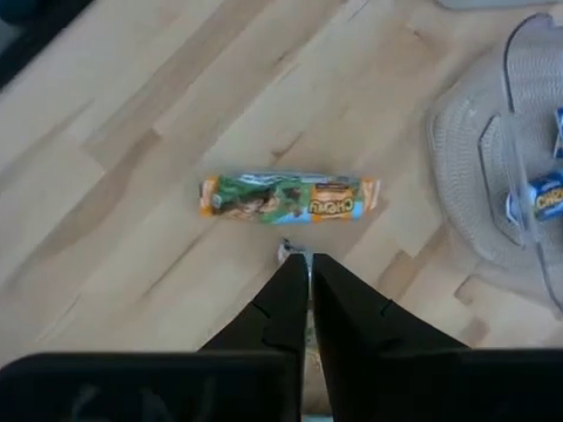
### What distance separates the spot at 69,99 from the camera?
About 0.279 m.

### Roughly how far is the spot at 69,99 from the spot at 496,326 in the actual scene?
About 0.373 m.

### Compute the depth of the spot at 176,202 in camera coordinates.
Somewhere near 0.287 m.

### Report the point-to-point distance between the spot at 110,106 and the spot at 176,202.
Close to 0.086 m.

